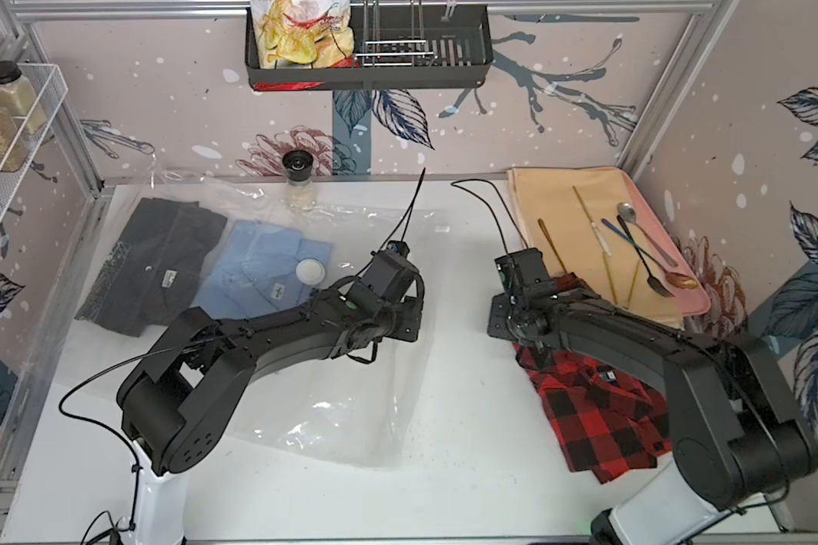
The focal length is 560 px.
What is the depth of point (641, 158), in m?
1.213
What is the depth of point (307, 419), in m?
0.879
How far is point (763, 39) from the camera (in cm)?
99.5
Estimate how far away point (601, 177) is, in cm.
121.8
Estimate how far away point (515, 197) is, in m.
1.182
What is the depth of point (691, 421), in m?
0.478
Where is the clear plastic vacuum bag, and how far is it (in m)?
(242, 249), 1.053 m
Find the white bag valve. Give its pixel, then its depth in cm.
(307, 271), 104.3 cm
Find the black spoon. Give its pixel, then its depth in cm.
(655, 285), 105.0 cm
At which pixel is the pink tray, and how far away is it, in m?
(680, 283), 1.035 m
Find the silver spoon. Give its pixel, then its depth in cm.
(627, 213), 115.7 cm
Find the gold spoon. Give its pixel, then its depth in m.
(542, 230), 1.140 m
